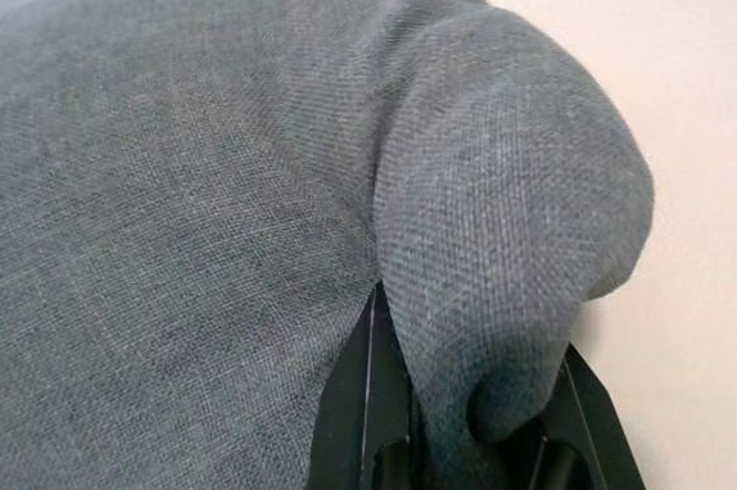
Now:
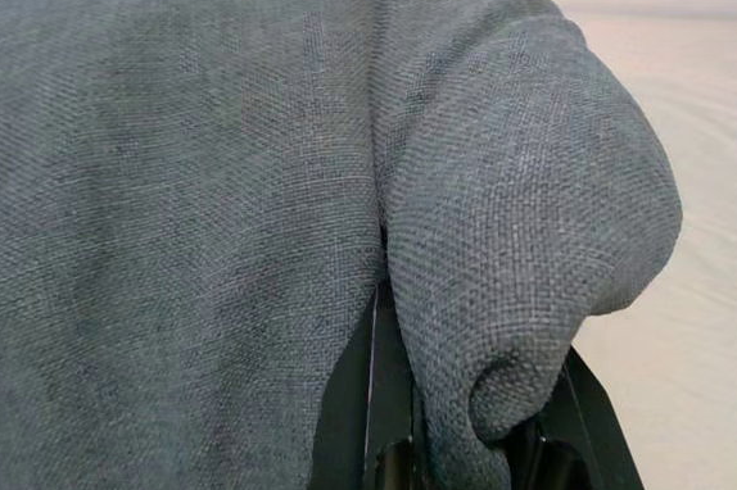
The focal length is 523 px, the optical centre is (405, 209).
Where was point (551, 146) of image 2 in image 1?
moved
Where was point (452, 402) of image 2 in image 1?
moved
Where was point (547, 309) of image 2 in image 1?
moved
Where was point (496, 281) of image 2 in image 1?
moved
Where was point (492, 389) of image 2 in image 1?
moved
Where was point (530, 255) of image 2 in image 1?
moved
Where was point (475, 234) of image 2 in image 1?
moved
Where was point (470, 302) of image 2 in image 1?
moved
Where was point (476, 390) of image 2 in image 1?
moved
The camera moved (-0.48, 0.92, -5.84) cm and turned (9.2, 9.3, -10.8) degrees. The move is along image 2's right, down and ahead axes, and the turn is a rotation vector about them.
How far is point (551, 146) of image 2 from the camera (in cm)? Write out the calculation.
In image 1: it moved, so can't triangulate
Depth ≈ 7.5 cm
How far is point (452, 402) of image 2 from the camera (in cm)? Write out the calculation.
In image 1: it moved, so can't triangulate
Depth ≈ 6.5 cm
